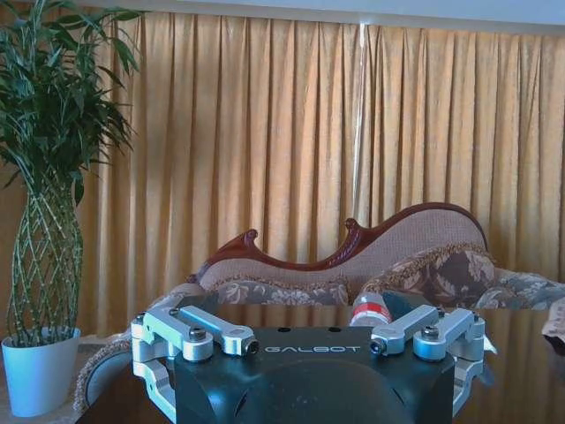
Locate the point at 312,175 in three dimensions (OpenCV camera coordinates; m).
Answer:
(0.207, -0.293, 2.476)

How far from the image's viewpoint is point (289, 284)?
175.6cm

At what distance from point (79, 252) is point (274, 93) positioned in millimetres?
1586

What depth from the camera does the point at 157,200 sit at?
7.956 feet

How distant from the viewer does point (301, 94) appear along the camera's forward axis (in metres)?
2.46

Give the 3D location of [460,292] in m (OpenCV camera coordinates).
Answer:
(0.853, 0.368, 1.673)

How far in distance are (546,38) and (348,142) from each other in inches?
67.48

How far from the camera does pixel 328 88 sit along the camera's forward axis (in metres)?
2.46

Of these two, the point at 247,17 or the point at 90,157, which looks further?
the point at 247,17

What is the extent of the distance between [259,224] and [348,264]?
2.453 ft

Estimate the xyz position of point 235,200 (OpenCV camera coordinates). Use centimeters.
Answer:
(-33.9, -11.0, 244.3)

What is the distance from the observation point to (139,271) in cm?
240.7

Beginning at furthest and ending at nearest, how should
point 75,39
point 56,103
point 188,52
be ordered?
point 188,52 > point 75,39 > point 56,103

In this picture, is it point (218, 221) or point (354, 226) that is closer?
point (354, 226)

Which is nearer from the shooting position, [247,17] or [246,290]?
[246,290]

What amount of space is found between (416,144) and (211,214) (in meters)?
1.57

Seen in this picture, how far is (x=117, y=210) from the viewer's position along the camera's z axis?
2.40 m

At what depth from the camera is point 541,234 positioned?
2.60m

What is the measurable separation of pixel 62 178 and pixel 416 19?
8.081 ft

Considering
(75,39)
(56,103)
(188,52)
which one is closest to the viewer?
(56,103)

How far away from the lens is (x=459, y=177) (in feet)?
8.41

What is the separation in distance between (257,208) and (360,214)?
73.2 centimetres

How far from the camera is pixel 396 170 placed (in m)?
2.55
